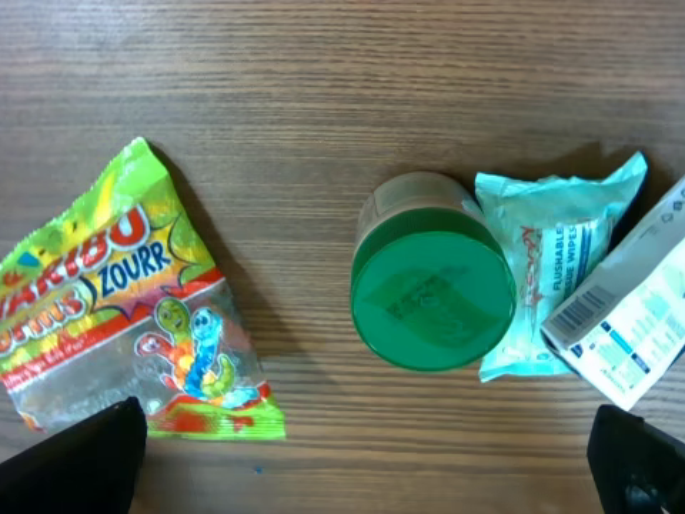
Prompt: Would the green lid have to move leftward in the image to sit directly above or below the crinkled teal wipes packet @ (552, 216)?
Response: no

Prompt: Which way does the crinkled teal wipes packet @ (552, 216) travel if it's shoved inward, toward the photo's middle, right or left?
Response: left

